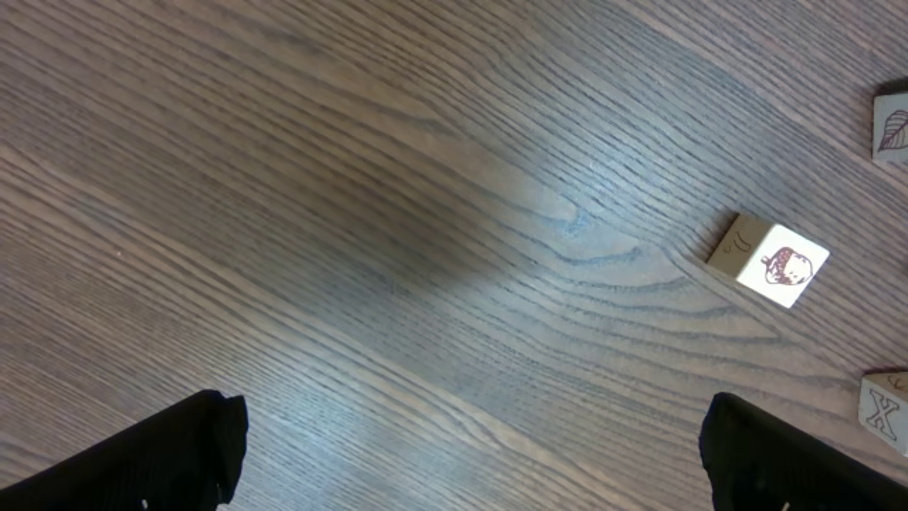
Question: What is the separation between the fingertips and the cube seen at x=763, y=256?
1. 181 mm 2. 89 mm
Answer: 1. 181 mm

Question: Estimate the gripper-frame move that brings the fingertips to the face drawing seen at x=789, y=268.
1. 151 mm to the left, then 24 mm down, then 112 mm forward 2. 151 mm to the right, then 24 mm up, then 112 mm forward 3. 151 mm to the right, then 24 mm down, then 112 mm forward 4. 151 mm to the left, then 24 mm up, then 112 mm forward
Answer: 3. 151 mm to the right, then 24 mm down, then 112 mm forward

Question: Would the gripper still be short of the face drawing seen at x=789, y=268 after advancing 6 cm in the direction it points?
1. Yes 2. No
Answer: 1. Yes

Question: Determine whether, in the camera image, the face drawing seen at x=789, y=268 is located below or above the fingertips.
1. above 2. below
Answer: 1. above

